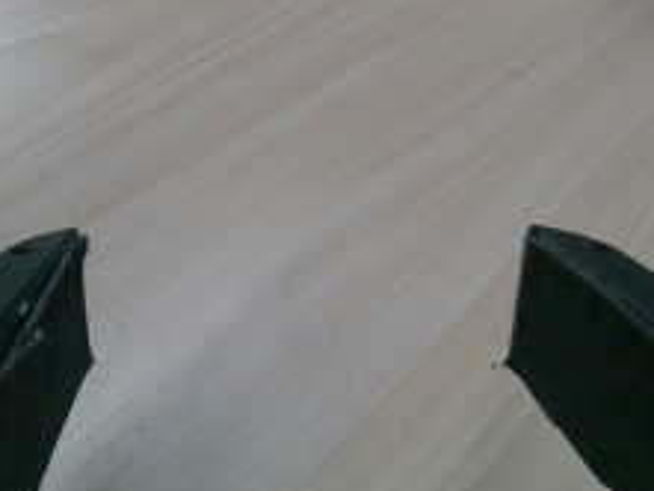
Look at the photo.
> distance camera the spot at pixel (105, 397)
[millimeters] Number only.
140
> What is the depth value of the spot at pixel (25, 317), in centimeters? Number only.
7.3
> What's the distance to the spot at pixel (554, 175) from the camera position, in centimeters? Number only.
22.1
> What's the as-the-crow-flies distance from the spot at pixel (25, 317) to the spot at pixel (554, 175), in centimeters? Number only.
18.7
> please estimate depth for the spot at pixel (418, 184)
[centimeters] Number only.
20.3
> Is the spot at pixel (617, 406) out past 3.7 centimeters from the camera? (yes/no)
yes
